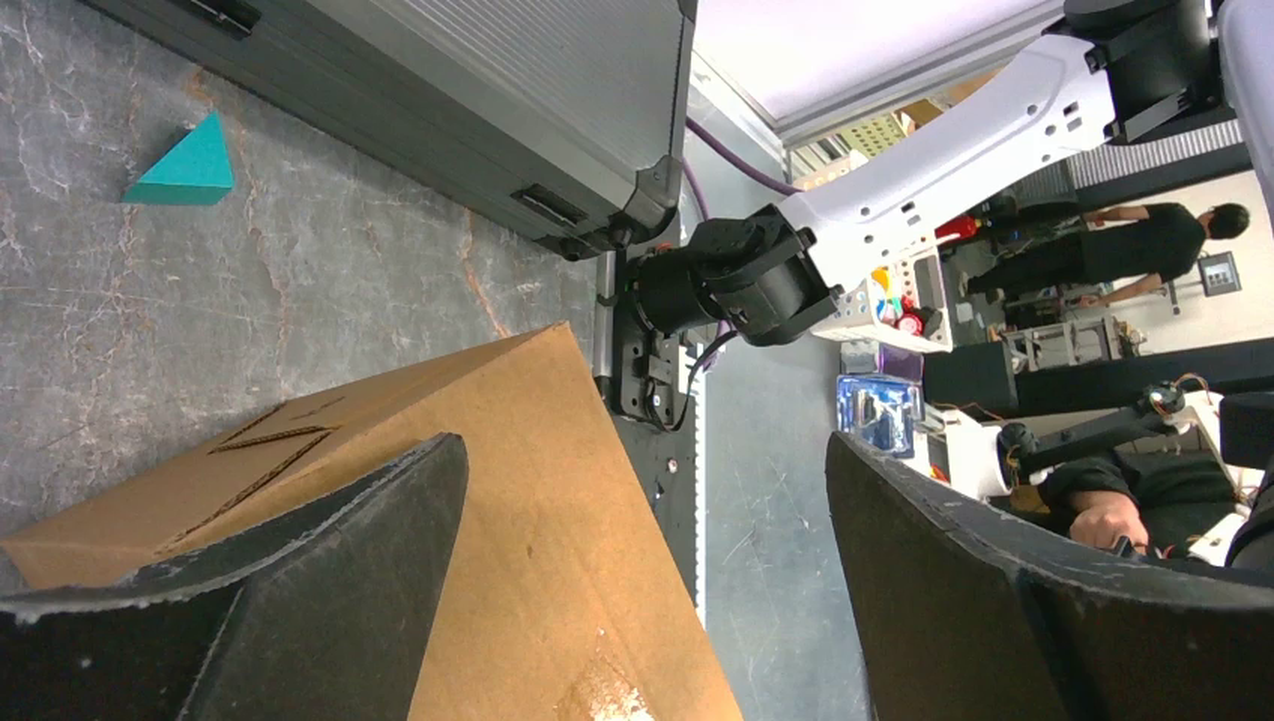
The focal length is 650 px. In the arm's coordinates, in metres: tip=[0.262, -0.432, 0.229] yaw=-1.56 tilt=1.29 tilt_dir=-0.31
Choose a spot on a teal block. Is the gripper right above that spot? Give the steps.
Teal block: pixel (188, 179)
Where the gripper would land: (542, 456)
Gap right in the image: about -0.061 m
Gap up in the image: about 0.123 m
Image right, in the arm's axes = (cos(yaw), sin(yaw)) = (cos(-1.56), sin(-1.56)) = (0.011, -1.000)
Image up, in the arm's axes = (-sin(yaw), cos(yaw)) = (1.000, 0.011)
Move = gap right * image right + gap up * image up = -0.061 * (0.011, -1.000) + 0.123 * (1.000, 0.011) = (0.122, 0.062) m
Target = tip + move = (0.262, -0.432) + (0.122, 0.062) = (0.384, -0.370) m
Length of the move = sqrt(0.122^2 + 0.062^2) = 0.137 m
Lined up (within 0.02 m)? 0.137 >= 0.02, so no
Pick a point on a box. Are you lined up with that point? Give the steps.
Box: pixel (568, 639)
Where the gripper would land: (542, 456)
Gap right in the image: about 0.011 m
Gap up in the image: about -0.046 m
Image right, in the arm's axes = (cos(yaw), sin(yaw)) = (cos(-1.56), sin(-1.56)) = (0.011, -1.000)
Image up, in the arm's axes = (-sin(yaw), cos(yaw)) = (1.000, 0.011)
Move = gap right * image right + gap up * image up = 0.011 * (0.011, -1.000) + (-0.046) * (1.000, 0.011) = (-0.046, -0.012) m
Target = tip + move = (0.262, -0.432) + (-0.046, -0.012) = (0.216, -0.444) m
Length of the move = sqrt((-0.046)^2 + (-0.012)^2) = 0.048 m
Lined up (within 0.02 m)? 0.048 >= 0.02, so no
